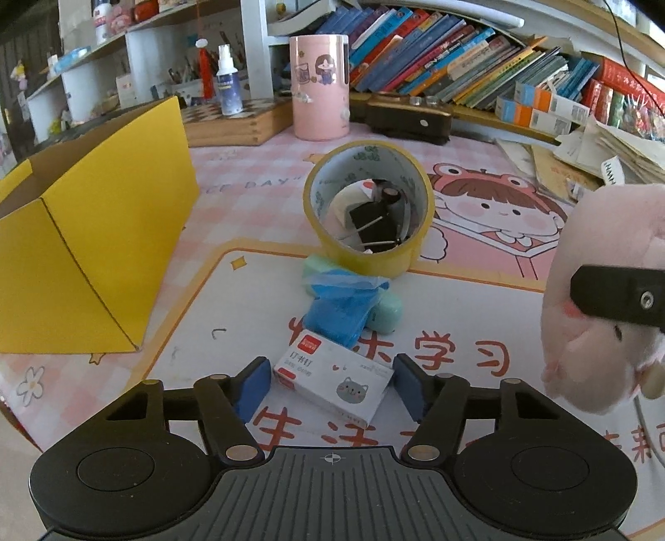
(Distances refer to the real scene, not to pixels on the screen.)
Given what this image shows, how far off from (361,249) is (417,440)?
6.55 inches

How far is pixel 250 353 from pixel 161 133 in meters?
0.200

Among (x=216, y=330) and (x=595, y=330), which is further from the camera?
(x=216, y=330)

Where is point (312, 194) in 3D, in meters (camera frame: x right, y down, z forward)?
(-0.014, -0.060, 0.195)

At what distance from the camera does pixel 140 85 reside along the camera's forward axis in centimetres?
58.1

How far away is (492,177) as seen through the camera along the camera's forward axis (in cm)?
33.9

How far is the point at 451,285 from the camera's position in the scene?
0.210 metres

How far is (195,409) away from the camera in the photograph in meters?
0.086

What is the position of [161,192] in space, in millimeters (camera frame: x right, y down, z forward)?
(-143, -78, 222)

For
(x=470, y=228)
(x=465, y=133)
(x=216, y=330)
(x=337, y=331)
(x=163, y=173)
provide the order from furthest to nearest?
(x=465, y=133)
(x=470, y=228)
(x=163, y=173)
(x=216, y=330)
(x=337, y=331)

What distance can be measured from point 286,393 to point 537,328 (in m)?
0.168

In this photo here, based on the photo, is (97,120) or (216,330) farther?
(97,120)

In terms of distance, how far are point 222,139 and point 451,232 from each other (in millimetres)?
365

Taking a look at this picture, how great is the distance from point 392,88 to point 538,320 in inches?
20.37

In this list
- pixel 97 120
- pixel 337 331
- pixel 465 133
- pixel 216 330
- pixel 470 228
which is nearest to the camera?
pixel 337 331

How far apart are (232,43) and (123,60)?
55.5cm

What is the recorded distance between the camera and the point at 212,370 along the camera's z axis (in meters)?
0.165

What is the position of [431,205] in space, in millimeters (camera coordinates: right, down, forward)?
(58, -49, 176)

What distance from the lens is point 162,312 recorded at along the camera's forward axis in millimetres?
196

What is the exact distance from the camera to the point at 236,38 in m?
0.593

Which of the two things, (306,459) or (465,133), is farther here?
(465,133)

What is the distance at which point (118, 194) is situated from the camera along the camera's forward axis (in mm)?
156

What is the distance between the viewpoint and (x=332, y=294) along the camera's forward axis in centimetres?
15.5
